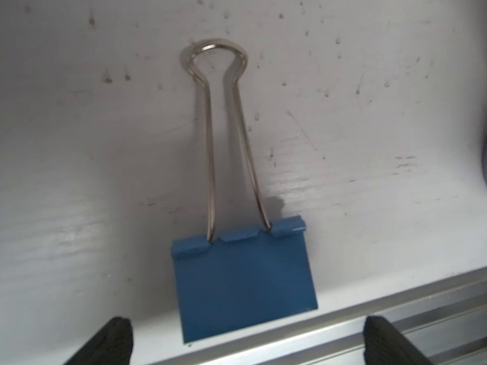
Operator: How far are the fingers' ends from the blue clip seen at (244, 284)? I need it in millimetres. Return JSON.
Robot: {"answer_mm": 14}
